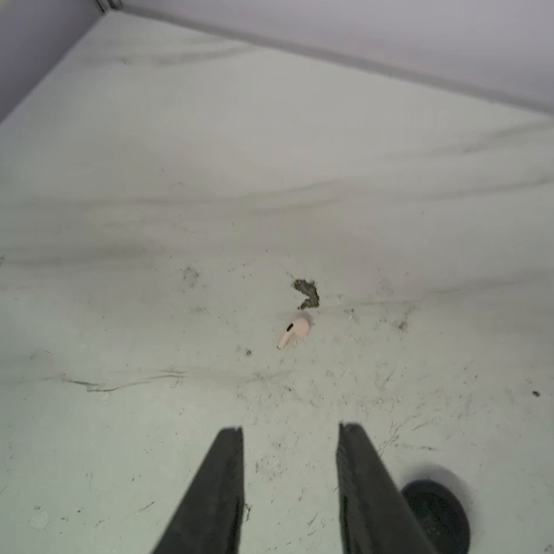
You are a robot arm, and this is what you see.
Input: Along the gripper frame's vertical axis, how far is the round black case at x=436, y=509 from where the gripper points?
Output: 7 in down.
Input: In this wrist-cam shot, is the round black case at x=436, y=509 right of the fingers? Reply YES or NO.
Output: YES.
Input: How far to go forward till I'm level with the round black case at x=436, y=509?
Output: 4 in.
